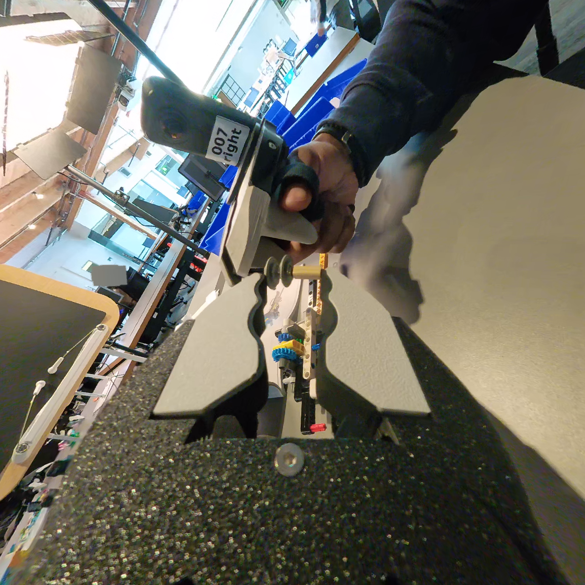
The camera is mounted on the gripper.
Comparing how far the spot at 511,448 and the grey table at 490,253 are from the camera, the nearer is the spot at 511,448.
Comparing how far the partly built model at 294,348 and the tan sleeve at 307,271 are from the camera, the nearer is the tan sleeve.
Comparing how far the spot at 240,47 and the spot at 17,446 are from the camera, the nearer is the spot at 17,446.
